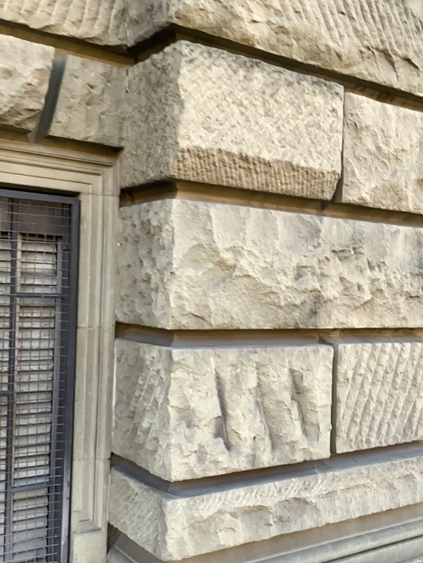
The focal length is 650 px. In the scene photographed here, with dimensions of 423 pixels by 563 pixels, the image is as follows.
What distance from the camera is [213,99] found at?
7.29ft

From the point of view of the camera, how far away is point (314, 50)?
8.27 ft

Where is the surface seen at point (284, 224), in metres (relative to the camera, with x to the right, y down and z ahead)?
(0.27, -0.21, 2.41)

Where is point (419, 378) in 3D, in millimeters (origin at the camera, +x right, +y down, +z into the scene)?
(935, 436, 2902)

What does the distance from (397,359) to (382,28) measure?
1391 millimetres

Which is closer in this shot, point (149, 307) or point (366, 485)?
point (149, 307)

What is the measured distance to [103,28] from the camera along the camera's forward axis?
243 centimetres

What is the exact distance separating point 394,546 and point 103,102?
7.29ft

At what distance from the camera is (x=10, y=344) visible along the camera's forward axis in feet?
8.23

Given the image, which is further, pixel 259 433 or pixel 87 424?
pixel 87 424

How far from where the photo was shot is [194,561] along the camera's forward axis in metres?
2.31

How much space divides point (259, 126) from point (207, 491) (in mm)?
1303

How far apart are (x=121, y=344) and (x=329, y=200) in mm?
994

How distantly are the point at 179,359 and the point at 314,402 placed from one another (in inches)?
25.1

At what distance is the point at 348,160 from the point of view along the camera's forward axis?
8.58 ft

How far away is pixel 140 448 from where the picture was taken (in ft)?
7.58

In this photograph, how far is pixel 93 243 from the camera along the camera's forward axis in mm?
2535

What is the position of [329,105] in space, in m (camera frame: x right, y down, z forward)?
(0.46, -0.68, 2.53)

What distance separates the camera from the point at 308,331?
8.24ft

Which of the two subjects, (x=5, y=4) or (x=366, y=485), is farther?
(x=366, y=485)

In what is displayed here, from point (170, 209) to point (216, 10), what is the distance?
2.30 feet

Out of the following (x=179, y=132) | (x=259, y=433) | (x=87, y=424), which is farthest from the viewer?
(x=87, y=424)

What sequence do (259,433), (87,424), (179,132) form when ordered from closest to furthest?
1. (179,132)
2. (259,433)
3. (87,424)
